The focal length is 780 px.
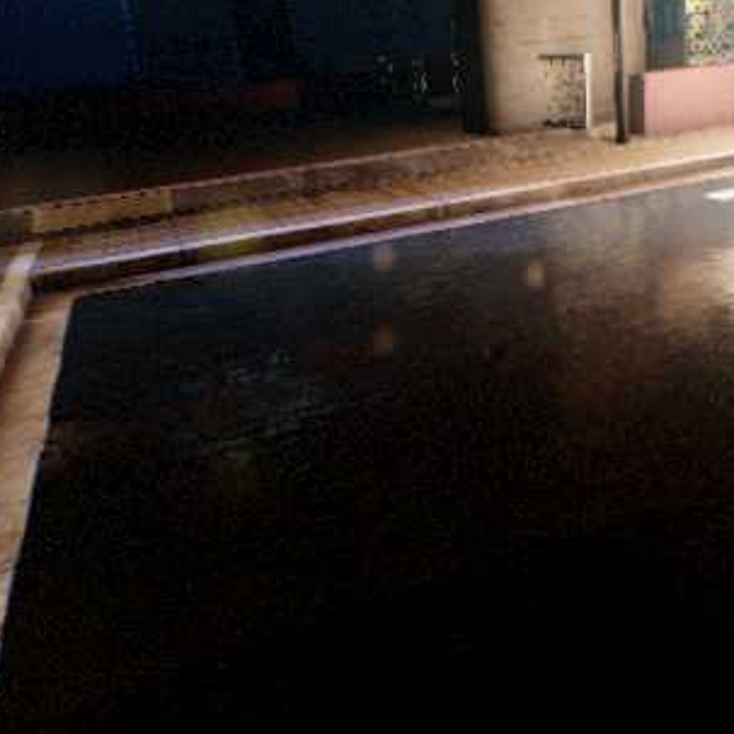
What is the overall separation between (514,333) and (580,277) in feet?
4.38

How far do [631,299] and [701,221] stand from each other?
250 centimetres

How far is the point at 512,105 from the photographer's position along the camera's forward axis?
40.9 feet

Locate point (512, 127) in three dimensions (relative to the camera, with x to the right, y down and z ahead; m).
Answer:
(2.51, -4.13, 12.61)

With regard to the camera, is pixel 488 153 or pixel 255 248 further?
pixel 488 153

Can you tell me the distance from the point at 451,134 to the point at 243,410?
9.92 meters

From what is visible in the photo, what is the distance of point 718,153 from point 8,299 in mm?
8710

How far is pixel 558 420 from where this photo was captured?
14.1ft

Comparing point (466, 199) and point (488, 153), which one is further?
point (488, 153)

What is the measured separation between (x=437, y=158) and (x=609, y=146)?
2733 millimetres

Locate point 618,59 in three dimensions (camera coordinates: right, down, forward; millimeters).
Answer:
(3811, -4657, 10808)

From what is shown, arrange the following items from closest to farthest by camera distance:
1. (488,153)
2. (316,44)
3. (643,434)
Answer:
(643,434) → (488,153) → (316,44)

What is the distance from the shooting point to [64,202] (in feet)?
34.9

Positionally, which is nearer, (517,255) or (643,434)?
(643,434)

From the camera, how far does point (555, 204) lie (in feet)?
29.8

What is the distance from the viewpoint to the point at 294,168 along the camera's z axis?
38.4 feet

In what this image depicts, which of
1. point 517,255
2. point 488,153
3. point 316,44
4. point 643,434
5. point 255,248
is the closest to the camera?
point 643,434

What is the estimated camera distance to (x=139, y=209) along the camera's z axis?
10.2 metres

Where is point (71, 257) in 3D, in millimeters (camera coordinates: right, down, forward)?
(-3050, -1217, 8591)

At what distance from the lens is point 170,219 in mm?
9957

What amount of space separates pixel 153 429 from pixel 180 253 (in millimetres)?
3814

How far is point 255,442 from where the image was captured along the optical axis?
4612 millimetres

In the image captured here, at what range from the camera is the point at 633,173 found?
9.49 meters
